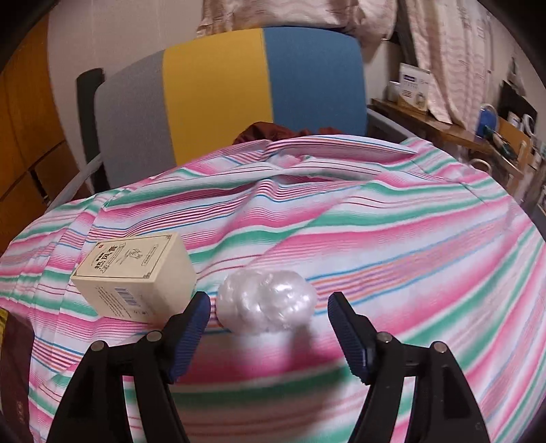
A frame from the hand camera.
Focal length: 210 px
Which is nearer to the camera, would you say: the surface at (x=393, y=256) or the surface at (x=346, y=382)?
the surface at (x=346, y=382)
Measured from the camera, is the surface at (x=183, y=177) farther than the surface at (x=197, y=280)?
yes
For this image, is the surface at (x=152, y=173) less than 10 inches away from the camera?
no
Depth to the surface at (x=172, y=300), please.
approx. 5.0 inches
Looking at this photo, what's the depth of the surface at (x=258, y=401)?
approx. 4.2 inches
